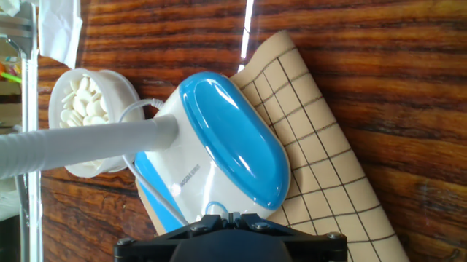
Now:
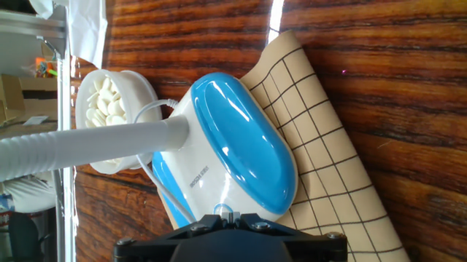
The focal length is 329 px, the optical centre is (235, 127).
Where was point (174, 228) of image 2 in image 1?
[159, 231]
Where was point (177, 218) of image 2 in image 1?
[164, 220]
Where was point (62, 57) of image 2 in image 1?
[28, 58]
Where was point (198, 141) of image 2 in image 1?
[188, 140]
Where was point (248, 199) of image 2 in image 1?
[242, 195]
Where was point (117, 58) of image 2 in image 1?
[92, 58]
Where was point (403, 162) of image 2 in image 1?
[392, 155]
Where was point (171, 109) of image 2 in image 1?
[156, 109]
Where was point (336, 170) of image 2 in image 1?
[331, 164]
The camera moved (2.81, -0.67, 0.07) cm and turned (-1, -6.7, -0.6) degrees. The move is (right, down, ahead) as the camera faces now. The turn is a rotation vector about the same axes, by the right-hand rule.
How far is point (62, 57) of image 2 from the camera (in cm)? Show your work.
In image 1: (28, 58)
Lens distortion: small
With the camera's turn undone = (28, 58) rotated by (1, 6.7, 0.6) degrees = (78, 55)
Parallax in x = 78 - 62 = 16 px
Pixels from centre = 78 - 235 = -157 px
Depth = (focal length * move right - pixels from centre * move ahead) / parallax = (329 * 2.81 - (-157) * 0.07) / 16 = (924.49 - (-10.99)) / 16 = 935.48 / 16 = 58.5 cm
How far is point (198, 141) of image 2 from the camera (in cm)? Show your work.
In image 1: (188, 140)
Lens distortion: small
With the camera's turn undone = (188, 140) rotated by (1, 6.7, 0.6) degrees = (227, 134)
Parallax in x = 227 - 198 = 29 px
Pixels from centre = 227 - 235 = -8 px
Depth = (focal length * move right - pixels from centre * move ahead) / parallax = (329 * 2.81 - (-8) * 0.07) / 29 = (924.49 - (-0.56)) / 29 = 925.05 / 29 = 31.9 cm
